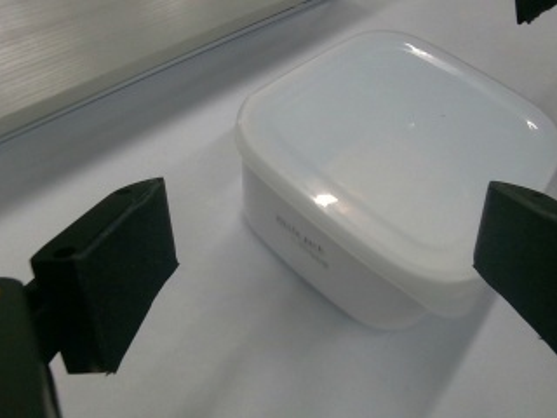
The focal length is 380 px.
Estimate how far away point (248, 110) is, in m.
0.147
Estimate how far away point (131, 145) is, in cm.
21.4
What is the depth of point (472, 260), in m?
0.124
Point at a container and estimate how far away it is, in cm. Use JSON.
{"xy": [380, 134], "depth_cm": 15.2}
